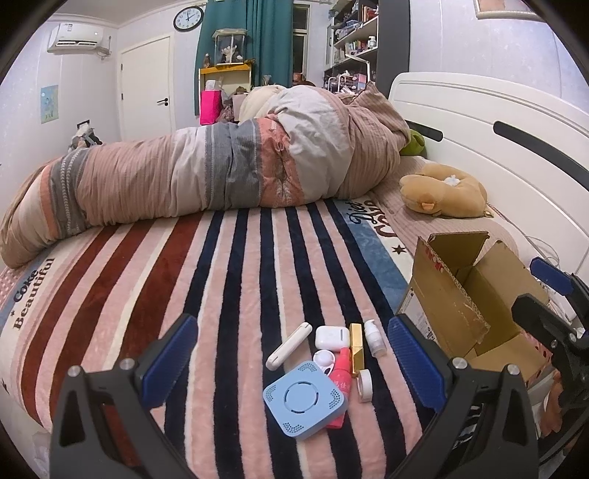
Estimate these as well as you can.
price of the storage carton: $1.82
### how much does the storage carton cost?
it's $1.82

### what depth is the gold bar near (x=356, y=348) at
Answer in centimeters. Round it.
Around 30 cm

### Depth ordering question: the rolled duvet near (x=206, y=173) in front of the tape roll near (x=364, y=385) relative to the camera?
Nope

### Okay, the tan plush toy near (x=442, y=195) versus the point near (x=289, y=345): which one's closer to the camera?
The point near (x=289, y=345)

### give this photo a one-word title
bedroom

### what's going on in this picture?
a gripper is held over a striped bed with a handful of small items on it, next to an open cardboard box and a rolled-up duvet.

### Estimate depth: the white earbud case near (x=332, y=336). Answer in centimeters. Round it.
Around 31 cm

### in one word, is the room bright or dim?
bright

